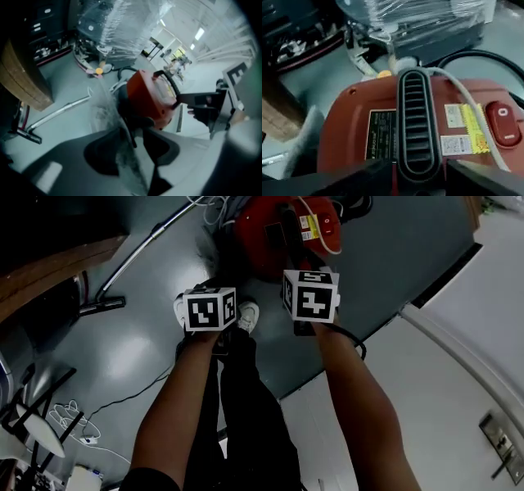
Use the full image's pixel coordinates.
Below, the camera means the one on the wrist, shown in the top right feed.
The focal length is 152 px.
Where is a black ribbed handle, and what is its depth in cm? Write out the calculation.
Position in the image: (416, 119)
Edge pixels: (398, 126), (436, 126)
Apparent size = 436 - 398 = 38 px
Real size: about 3.0 cm
Distance from the camera = focal length * real size / apparent size = 152 * 3.0 / 38 = 12.0 cm
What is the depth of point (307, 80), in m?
0.80
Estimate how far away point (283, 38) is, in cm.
75.6
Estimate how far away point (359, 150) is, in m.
0.13
